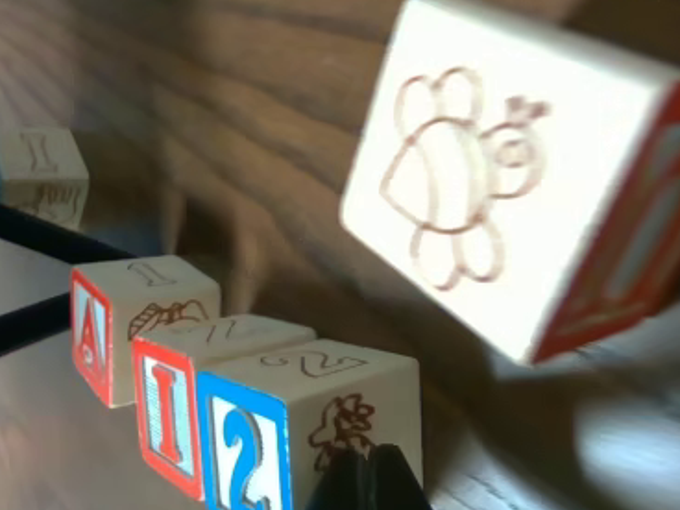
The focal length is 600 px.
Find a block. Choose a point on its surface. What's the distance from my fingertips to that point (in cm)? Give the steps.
Where the fingertips would meet: at (357, 492), depth ≈ 9.5 cm
Block: at (555, 152), depth ≈ 5.0 cm
Forward = object depth - fingertip depth = 5.0 - 9.5 = -4.5 cm
Right of the fingertips ≈ 1.7 cm
Down from the fingertips ≈ -4.5 cm
Total distance = √(forward² + right² + down²) = √((-4.5)² + 1.7² + (-4.5)²) = 6.6 cm
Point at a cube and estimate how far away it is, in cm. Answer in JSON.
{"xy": [145, 294], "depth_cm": 14.5}
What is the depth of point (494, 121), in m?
0.05
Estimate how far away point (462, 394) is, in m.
0.10
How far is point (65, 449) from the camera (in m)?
0.29
